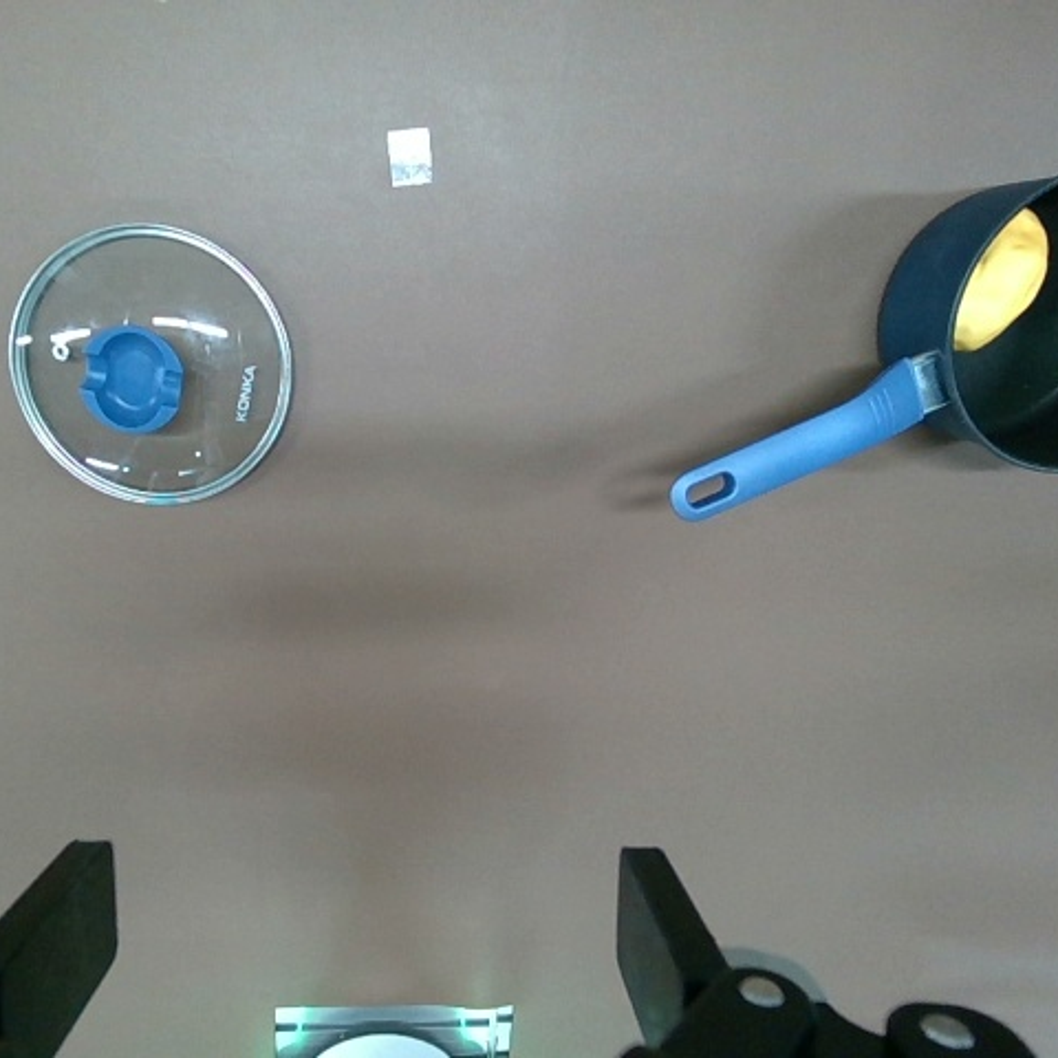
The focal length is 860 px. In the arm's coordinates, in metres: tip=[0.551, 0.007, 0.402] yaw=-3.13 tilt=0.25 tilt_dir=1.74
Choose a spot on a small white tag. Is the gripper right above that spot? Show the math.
Small white tag: pixel (411, 157)
Where the gripper would land: (382, 428)
Gap right in the image ≈ 0.024 m
Gap up in the image ≈ 0.162 m
Image right, in the arm's axes = (cos(yaw), sin(yaw)) = (cos(-3.13), sin(-3.13)) = (-1.000, -0.012)
Image up, in the arm's axes = (-sin(yaw), cos(yaw)) = (0.012, -1.000)
Move = gap right × image right + gap up × image up = 0.024 × (-1.000, -0.012) + 0.162 × (0.012, -1.000) = (-0.022, -0.162) m
New position = tip + move = (0.551, 0.007) + (-0.022, -0.162) = (0.529, -0.155) m
Distance to move = √((-0.022)² + (-0.162)²) = 0.163 m
Lined up (within 0.02 m)? 0.163 ≥ 0.02, so no
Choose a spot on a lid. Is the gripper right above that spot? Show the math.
Lid: pixel (150, 393)
Where the gripper would land: (382, 428)
Gap right in the image ≈ -0.132 m
Gap up in the image ≈ 0.035 m
Image right, in the arm's axes = (cos(yaw), sin(yaw)) = (cos(-3.13), sin(-3.13)) = (-1.000, -0.012)
Image up, in the arm's axes = (-sin(yaw), cos(yaw)) = (0.012, -1.000)
Move = gap right × image right + gap up × image up = -0.132 × (-1.000, -0.012) + 0.035 × (0.012, -1.000) = (0.132, -0.033) m
New position = tip + move = (0.551, 0.007) + (0.132, -0.033) = (0.683, -0.026) m
Distance to move = √(0.132² + (-0.033)²) = 0.136 m
Lined up (within 0.02 m)? 0.136 ≥ 0.02, so no
